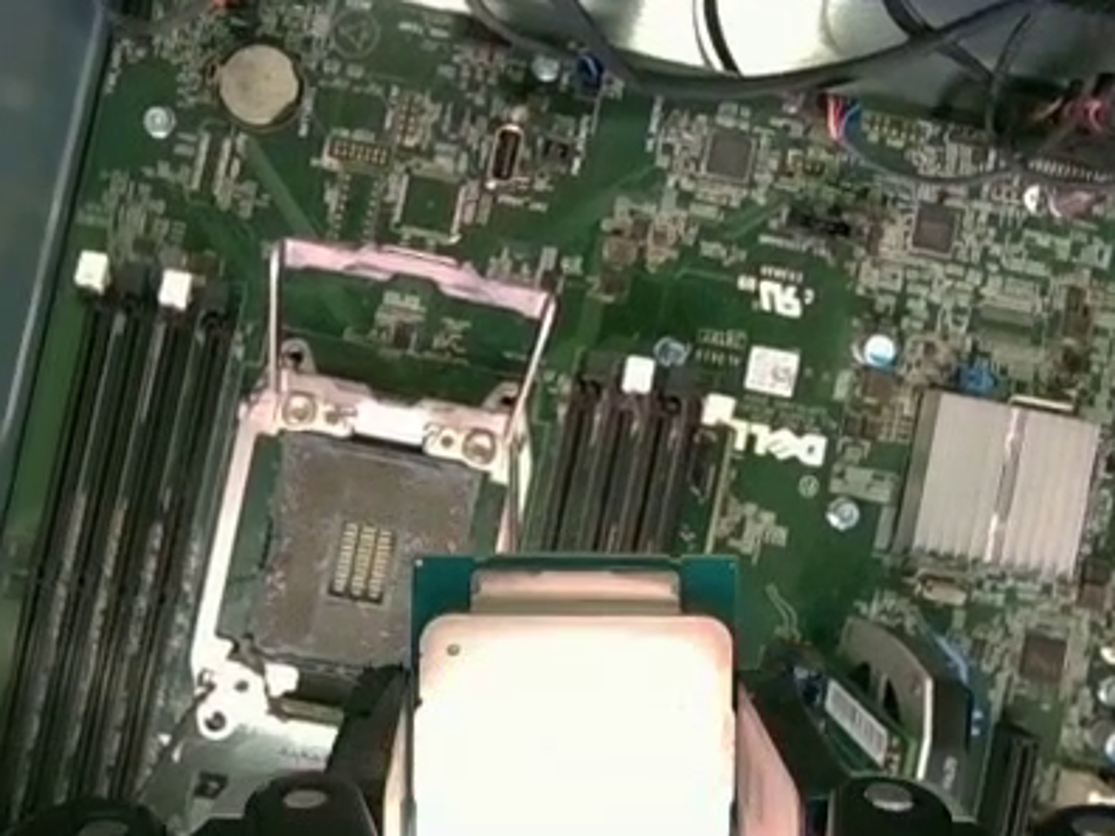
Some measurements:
Looking at the picture, what's the actual width of the ribbed silver heatsink?
4.6 centimeters wide.
What distance is the ribbed silver heatsink from the camera at?
It's 28.4 centimeters away.
Which is farther away in this picture, the cpu or the socket?
The socket is further away.
